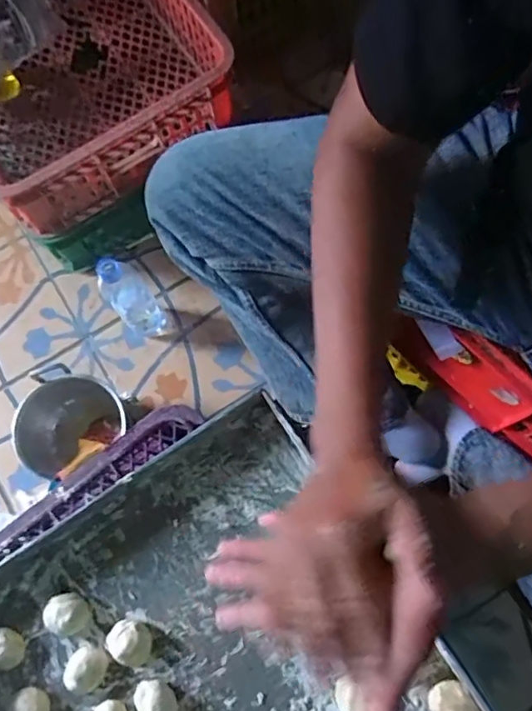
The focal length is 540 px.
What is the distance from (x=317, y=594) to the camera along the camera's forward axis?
1.039ft

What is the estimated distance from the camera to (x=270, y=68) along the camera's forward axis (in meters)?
1.128

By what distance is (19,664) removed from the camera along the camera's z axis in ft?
1.967

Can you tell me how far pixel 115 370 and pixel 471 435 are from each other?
2.004ft

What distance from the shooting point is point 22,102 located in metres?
0.961

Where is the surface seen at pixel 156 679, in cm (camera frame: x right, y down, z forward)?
(-12.2, 35.9, 58.8)

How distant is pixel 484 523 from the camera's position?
352mm

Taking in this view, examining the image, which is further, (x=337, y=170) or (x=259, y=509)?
(x=259, y=509)

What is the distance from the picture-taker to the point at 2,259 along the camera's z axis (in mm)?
1049

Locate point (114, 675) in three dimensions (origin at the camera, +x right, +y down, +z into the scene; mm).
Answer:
(-171, 360, 599)

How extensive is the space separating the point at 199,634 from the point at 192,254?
42.6cm

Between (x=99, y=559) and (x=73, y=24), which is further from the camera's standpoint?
(x=73, y=24)

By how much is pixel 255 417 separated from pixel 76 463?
35.2 cm

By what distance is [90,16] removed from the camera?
39.46 inches

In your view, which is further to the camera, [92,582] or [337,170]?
[92,582]

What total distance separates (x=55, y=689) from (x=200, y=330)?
0.588m

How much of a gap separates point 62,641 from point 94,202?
25.24 inches

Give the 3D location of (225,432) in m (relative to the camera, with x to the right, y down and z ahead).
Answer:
(-0.050, 0.094, 0.657)

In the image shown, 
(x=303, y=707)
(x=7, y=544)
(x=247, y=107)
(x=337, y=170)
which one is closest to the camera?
(x=337, y=170)

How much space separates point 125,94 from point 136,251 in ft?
0.882

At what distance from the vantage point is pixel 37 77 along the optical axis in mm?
964

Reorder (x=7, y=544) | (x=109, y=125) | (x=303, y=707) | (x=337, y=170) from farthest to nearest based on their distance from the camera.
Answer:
(x=109, y=125)
(x=7, y=544)
(x=303, y=707)
(x=337, y=170)

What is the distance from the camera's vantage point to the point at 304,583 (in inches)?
12.59
